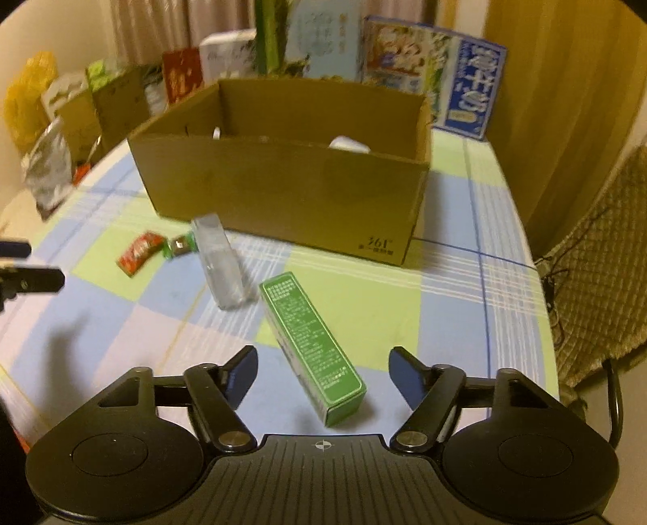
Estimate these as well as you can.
Operator: Is the small green-wrapped candy at 179,245 closest to the left or right edge of the photo?
Robot: Left.
Operator: Moving sideways at a steady speed, the small green-wrapped candy at 179,245 would exit the picture slowest by heading which way, right or left?
Robot: Right.
